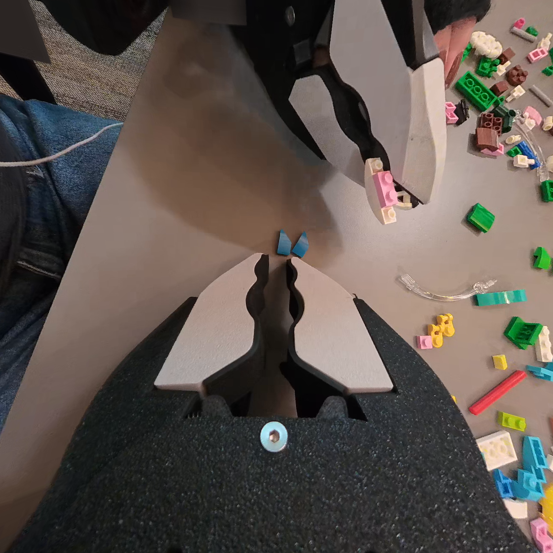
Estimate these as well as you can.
depth at the pink-and-white brick assembly @ (381,191): 10.8 cm
point (552,174) depth from viewpoint: 18.7 cm
point (198,255) distance from lens: 14.2 cm
point (479,275) camera distance: 16.6 cm
point (391,340) camera range: 7.6 cm
closest between point (68,164) and point (506,96): Point (506,96)
lens-to-point (2,267) distance: 18.8 cm
3D dist point (479,275) to the pink-and-white brick assembly @ (381,191): 11.8 cm
